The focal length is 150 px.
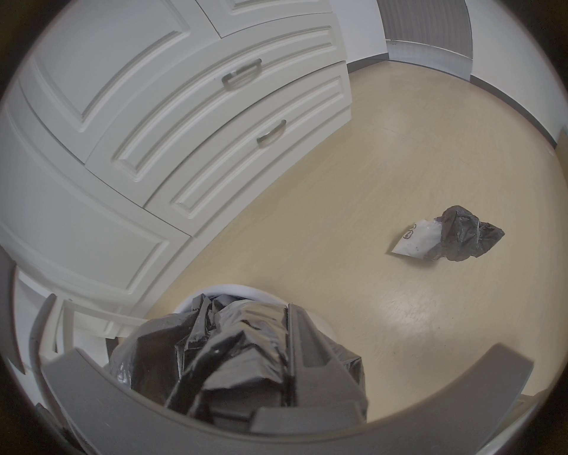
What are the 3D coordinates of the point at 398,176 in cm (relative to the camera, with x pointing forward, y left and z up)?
(37.6, -33.7, 15.2)

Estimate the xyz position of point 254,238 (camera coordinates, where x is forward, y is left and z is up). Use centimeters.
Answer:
(46.1, 8.9, -3.0)

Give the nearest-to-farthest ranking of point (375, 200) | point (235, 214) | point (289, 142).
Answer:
1. point (375, 200)
2. point (289, 142)
3. point (235, 214)

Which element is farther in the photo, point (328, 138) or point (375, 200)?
point (328, 138)

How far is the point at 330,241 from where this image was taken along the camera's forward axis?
371mm

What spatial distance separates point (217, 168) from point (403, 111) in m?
0.845

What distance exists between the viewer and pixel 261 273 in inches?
15.76

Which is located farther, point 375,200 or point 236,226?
point 236,226

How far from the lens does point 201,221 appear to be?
1.458ft

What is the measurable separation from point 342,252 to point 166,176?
460mm

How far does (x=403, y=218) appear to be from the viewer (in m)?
0.322

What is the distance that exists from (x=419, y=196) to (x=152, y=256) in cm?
80.6

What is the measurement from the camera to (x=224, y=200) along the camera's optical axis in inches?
17.86

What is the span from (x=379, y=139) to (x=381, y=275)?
19.10 inches

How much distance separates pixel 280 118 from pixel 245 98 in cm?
12.5

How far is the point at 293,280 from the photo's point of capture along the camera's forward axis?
14.14 inches

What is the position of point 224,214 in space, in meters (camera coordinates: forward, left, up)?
(0.491, 0.201, 0.046)

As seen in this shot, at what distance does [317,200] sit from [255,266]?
259mm

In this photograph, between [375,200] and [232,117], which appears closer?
[232,117]

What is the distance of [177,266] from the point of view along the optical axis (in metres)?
0.485

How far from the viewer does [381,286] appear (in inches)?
11.09

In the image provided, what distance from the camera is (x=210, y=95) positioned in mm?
253

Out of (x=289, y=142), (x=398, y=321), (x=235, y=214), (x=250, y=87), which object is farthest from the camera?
(x=235, y=214)
